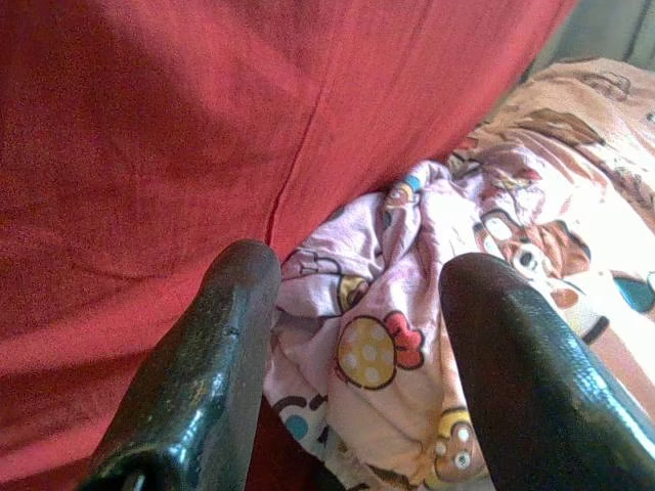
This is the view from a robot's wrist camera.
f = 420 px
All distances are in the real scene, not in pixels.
Q: How far do you reckon point (x=499, y=133) is from point (x=594, y=294)?
A: The distance of point (x=499, y=133) from point (x=594, y=294) is about 0.545m.
Q: How far do you reckon point (x=344, y=41) is from point (x=90, y=325)?
A: The distance of point (x=344, y=41) from point (x=90, y=325) is about 0.186m.
Q: How far do you reckon point (x=606, y=187) is from point (x=254, y=294)?
A: The distance of point (x=606, y=187) from point (x=254, y=294) is about 0.831m.
Q: the depth at point (x=606, y=187)?
A: Point (x=606, y=187) is at a depth of 0.726m.
Q: Point (x=594, y=294) — depth?
A: Along the camera's viewing axis, point (x=594, y=294) is 0.497m out.
Q: Point (x=499, y=133): less than 0.4m from camera? Write 1 for yes and 0 for no.
A: 0
Q: Camera-wise, point (x=254, y=294) or point (x=90, y=325), which is closer?
A: Looking at point (x=254, y=294) and point (x=90, y=325), what sits nearer the lens is point (x=254, y=294).
Q: Camera-to-point (x=46, y=132) range?
A: Point (x=46, y=132) lies at roughly 0.125m from the camera.
